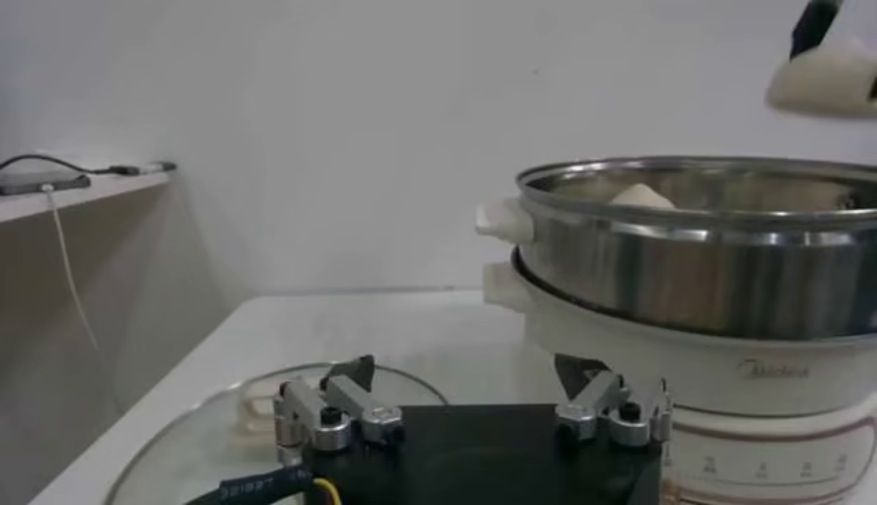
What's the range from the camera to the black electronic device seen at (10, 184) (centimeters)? 49.2 cm
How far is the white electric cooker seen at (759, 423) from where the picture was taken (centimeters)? 27.5 cm
